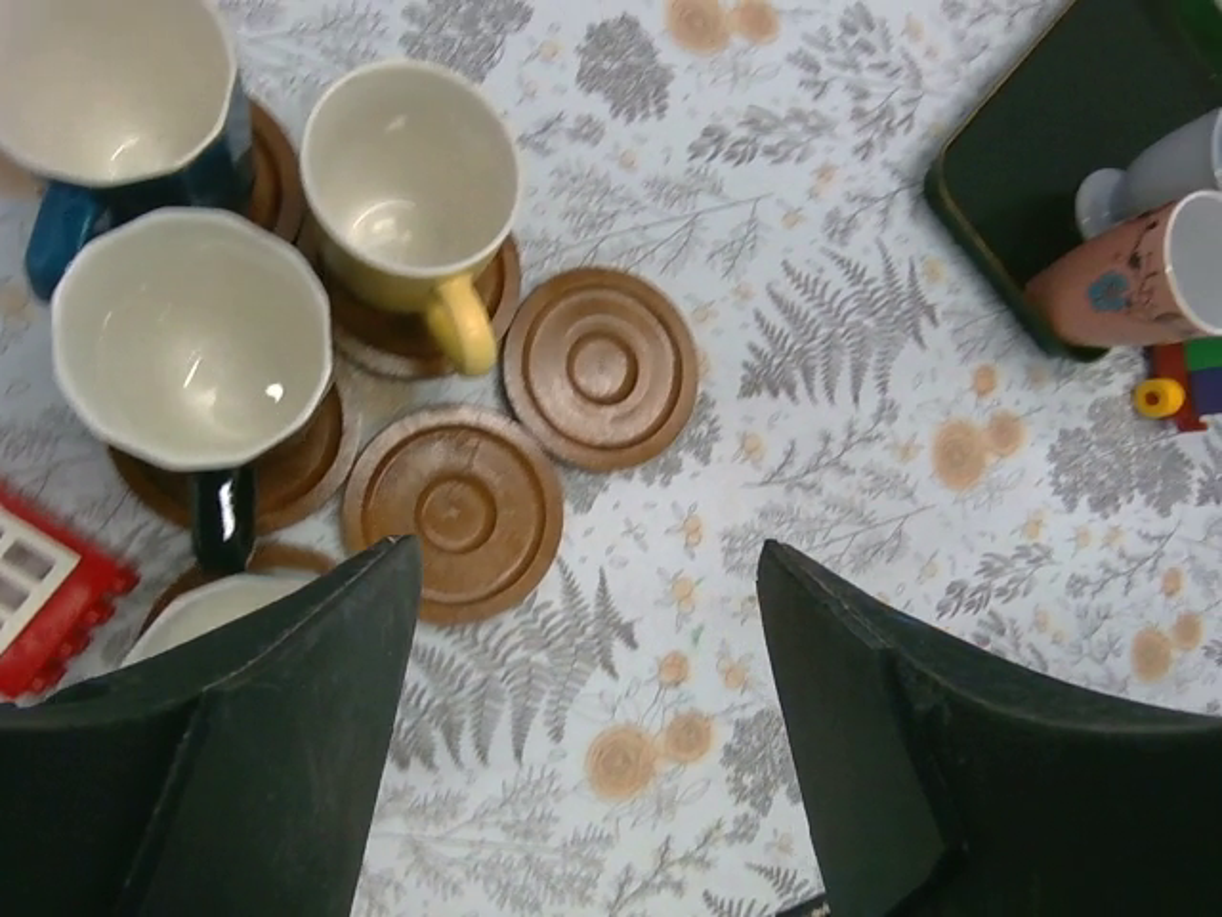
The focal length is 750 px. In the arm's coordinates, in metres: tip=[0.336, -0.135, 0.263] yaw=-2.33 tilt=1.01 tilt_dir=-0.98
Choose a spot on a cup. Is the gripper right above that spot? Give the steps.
Cup: at (188, 316)
Where the gripper would land: (433, 542)
Error right in the image ≈ -0.097 m
Error up in the image ≈ 0.076 m
Image right, in the arm's axes = (cos(yaw), sin(yaw)) = (cos(-2.33), sin(-2.33)) = (-0.688, -0.725)
Image up, in the arm's axes = (-sin(yaw), cos(yaw)) = (0.725, -0.688)
Move = error right * image right + error up * image up = -0.097 * (-0.688, -0.725) + 0.076 * (0.725, -0.688) = (0.122, 0.018) m
New position = tip + move = (0.336, -0.135) + (0.122, 0.018) = (0.458, -0.117) m
Length of the move = sqrt(0.122^2 + 0.018^2) = 0.123 m
Lined up (within 0.02 m)? 0.123 >= 0.02, so no
